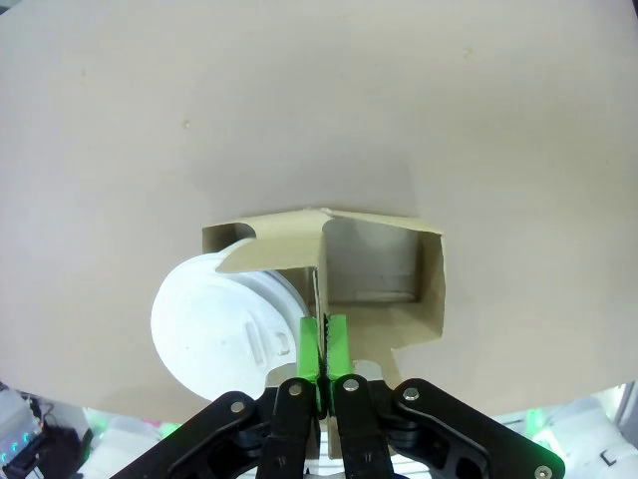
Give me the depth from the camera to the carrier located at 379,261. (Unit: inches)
Approximately 13.3 inches

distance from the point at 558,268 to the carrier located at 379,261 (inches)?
Approximately 7.8 inches

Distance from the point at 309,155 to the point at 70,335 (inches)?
Approximately 14.7 inches

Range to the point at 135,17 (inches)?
Approximately 12.1 inches

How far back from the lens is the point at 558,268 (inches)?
Approximately 12.8 inches

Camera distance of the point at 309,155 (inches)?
Approximately 12.8 inches

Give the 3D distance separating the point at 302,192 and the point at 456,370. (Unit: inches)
Approximately 9.6 inches

